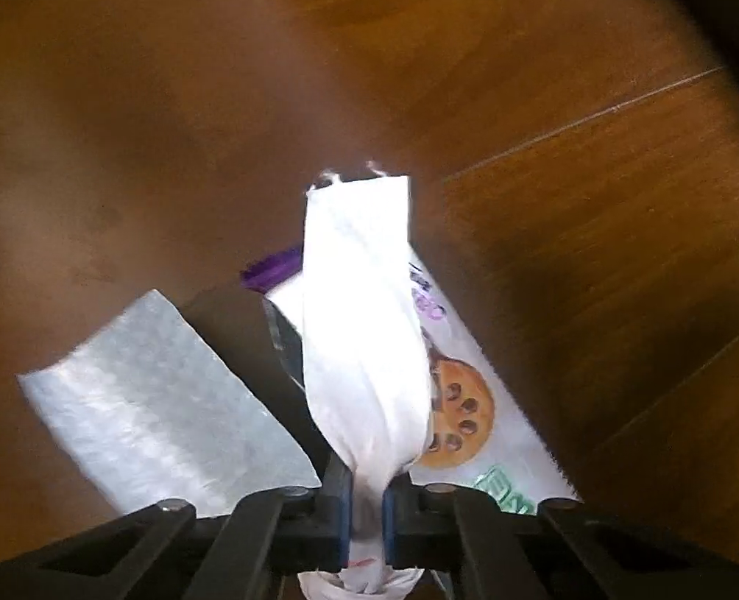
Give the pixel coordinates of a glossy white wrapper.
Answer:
(463, 409)

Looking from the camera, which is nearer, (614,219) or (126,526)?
(126,526)

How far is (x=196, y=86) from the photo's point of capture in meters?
0.22

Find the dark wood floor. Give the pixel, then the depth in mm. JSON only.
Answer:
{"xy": [76, 100], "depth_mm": 219}

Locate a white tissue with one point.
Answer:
(363, 350)

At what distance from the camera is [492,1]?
24.4 cm

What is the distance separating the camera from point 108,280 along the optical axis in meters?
0.21

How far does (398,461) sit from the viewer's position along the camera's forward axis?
11.7 cm

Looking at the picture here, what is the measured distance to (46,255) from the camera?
209 millimetres

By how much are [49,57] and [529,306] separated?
10.20 inches

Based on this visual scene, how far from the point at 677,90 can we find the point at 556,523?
0.26 metres

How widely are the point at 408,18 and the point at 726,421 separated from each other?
251mm

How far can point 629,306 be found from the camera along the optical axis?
0.23 m

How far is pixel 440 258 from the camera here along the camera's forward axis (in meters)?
0.22

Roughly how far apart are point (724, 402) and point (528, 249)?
0.13 meters

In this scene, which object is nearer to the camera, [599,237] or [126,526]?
[126,526]

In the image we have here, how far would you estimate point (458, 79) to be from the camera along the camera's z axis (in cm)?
23.7

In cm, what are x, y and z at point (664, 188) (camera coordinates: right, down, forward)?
(14.5, -5.7, 24.0)

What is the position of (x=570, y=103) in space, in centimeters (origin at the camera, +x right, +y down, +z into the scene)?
(9.6, -9.6, 24.1)

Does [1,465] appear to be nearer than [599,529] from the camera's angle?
No
